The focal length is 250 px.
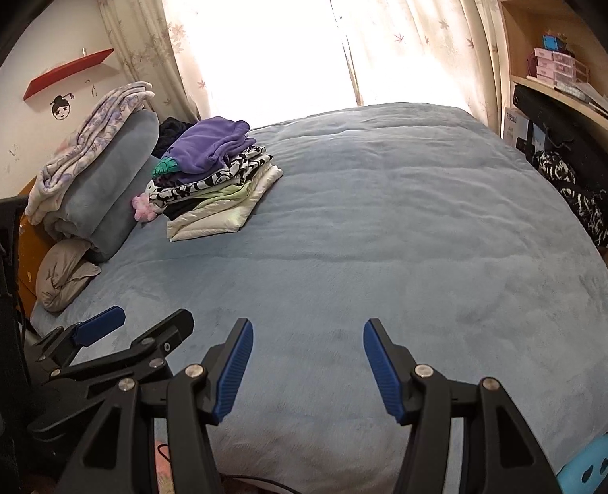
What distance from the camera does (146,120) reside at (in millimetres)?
776

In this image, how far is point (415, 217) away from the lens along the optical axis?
45.3cm

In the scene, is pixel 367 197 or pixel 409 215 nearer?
pixel 409 215

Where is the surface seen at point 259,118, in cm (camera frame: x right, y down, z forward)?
(-27.5, -79.7, 134.4)

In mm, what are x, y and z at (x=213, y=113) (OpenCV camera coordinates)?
(-588, -876, 1339)

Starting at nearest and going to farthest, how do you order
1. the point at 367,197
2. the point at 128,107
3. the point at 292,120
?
the point at 367,197, the point at 128,107, the point at 292,120

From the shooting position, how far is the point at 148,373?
0.074m

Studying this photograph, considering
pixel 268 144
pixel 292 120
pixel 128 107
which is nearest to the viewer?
pixel 128 107

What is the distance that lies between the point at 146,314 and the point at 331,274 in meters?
0.417

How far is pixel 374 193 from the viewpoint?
55.0 centimetres

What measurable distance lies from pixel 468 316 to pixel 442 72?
125.9 cm

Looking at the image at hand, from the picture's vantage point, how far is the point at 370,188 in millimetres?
571

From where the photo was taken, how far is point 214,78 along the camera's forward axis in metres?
1.159

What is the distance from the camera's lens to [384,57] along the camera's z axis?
92.9 centimetres

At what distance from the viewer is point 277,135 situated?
1.070 m

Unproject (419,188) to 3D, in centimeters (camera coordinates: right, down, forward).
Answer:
(27.6, -14.4, 52.6)

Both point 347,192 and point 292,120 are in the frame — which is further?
point 292,120

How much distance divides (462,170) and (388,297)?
467 millimetres

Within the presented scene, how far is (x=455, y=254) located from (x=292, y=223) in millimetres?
338

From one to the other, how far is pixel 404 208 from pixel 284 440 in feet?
1.550

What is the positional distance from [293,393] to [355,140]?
0.797 m

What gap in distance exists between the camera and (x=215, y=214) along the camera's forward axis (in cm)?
60.3

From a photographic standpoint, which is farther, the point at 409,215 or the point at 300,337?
the point at 409,215
